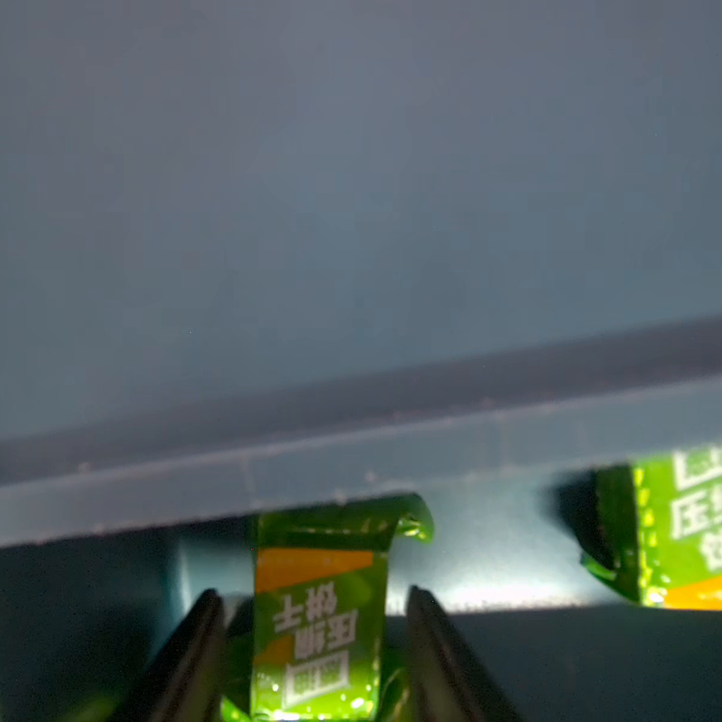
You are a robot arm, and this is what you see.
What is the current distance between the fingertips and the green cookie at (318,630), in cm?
1.2 centimeters.
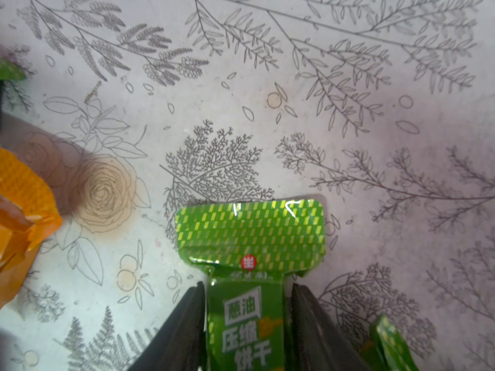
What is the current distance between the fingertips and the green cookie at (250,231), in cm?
3.0 centimeters.
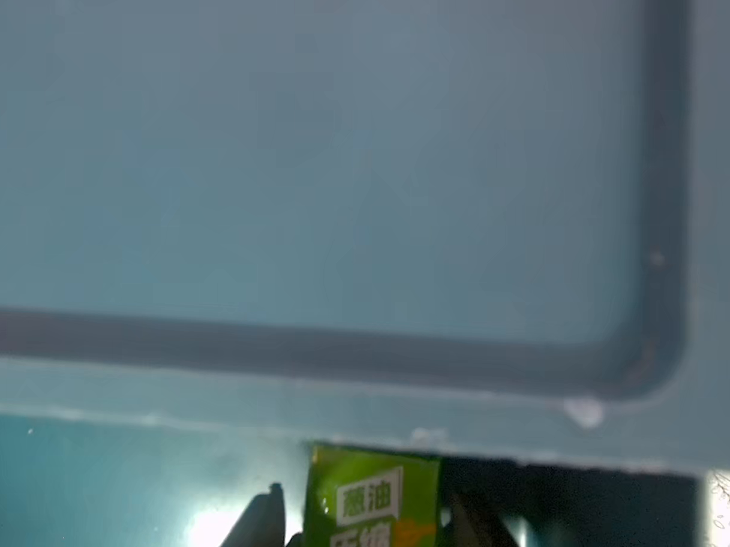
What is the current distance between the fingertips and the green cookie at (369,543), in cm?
1.0 centimeters.
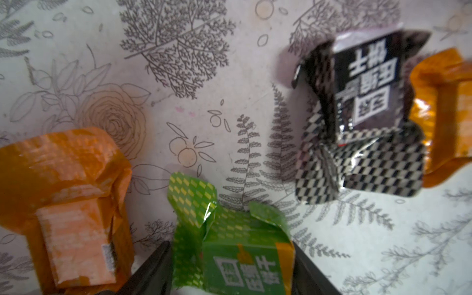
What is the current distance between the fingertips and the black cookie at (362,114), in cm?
9.1 centimeters.
